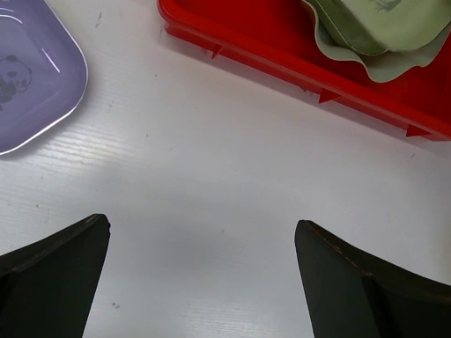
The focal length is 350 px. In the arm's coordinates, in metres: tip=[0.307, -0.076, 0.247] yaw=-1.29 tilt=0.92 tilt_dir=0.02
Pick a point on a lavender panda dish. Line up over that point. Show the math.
Lavender panda dish: at (3, 77)
Going straight down, the gripper lands at: (138, 199)
Error right in the picture ≈ -0.130 m
Error up in the picture ≈ 0.117 m
Picture right, in the arm's axes = (cos(yaw), sin(yaw)) = (cos(-1.29), sin(-1.29)) = (0.277, -0.961)
Picture up, in the arm's axes = (-sin(yaw), cos(yaw)) = (0.961, 0.277)
Move = error right × picture right + error up × picture up = -0.130 × (0.277, -0.961) + 0.117 × (0.961, 0.277) = (0.076, 0.157) m
Target = tip + move = (0.307, -0.076) + (0.076, 0.157) = (0.383, 0.081) m
Distance to move = √(0.076² + 0.157²) = 0.174 m
Lined up before the move (within 0.02 m)? 0.174 ≥ 0.02, so no
